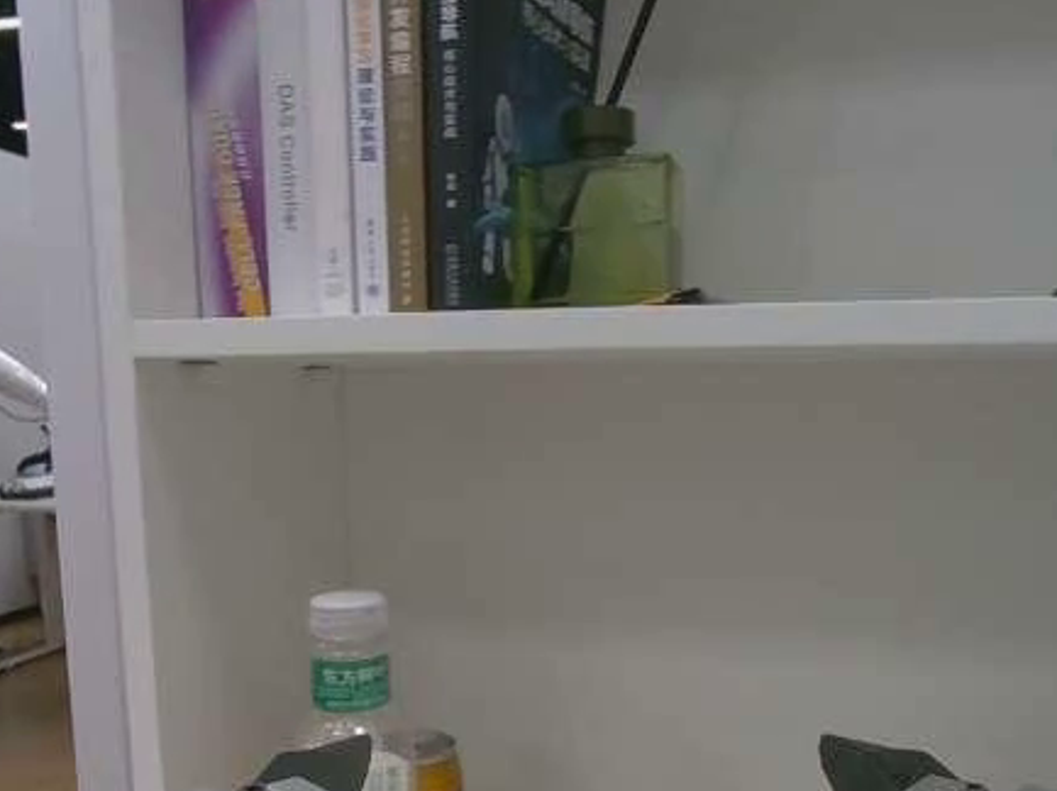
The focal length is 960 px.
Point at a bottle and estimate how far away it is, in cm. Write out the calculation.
Pixel: (596, 240)
Edge pixels: (516, 206), (677, 206)
Size in pixels = 677 − 516 = 161 px
Physical size ≈ 8.9 cm
Depth = focal length × physical size / size in pixels = 960 × 8.9 / 161 = 53.1 cm
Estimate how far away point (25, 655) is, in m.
3.791
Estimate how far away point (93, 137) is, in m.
0.459
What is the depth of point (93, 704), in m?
0.804
